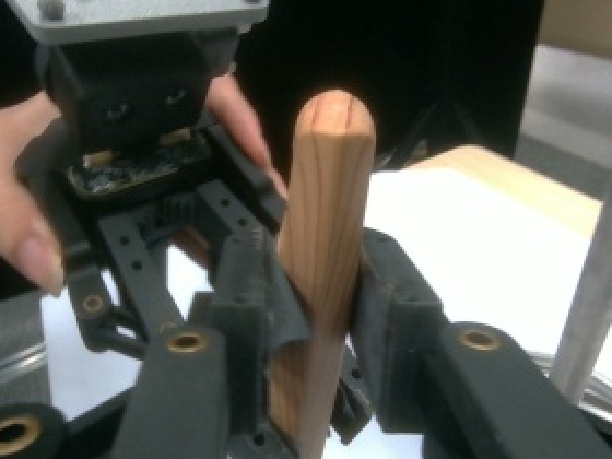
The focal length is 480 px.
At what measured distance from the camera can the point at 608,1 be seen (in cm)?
140.4

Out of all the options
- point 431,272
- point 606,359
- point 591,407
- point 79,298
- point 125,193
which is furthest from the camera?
point 431,272

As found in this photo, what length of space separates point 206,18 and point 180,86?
26 millimetres

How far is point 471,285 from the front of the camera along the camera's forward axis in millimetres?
437

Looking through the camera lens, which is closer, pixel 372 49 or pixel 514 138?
pixel 372 49

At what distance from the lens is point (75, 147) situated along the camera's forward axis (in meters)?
0.159

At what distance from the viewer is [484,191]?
544mm

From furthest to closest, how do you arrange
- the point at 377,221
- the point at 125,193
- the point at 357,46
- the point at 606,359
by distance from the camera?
the point at 357,46 > the point at 377,221 > the point at 606,359 > the point at 125,193

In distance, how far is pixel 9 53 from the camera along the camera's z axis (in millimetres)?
827

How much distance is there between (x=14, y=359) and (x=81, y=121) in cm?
131.2

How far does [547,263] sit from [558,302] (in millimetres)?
49

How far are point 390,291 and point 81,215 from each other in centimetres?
11.9

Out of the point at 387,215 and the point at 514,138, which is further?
the point at 514,138

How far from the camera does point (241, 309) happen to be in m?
0.075

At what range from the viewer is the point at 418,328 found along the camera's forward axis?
3.12 inches

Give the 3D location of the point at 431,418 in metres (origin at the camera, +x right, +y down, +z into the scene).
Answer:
(0.020, 0.030, 0.077)

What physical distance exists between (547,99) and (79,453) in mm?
2274

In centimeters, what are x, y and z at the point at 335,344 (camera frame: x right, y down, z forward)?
(0.6, 2.3, 9.8)

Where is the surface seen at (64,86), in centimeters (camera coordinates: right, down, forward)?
(-7.5, -4.4, 14.1)

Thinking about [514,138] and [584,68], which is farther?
[584,68]

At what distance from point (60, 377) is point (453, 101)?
3.865 feet

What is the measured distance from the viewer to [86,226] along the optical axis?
15.7cm

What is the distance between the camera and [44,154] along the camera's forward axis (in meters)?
0.159
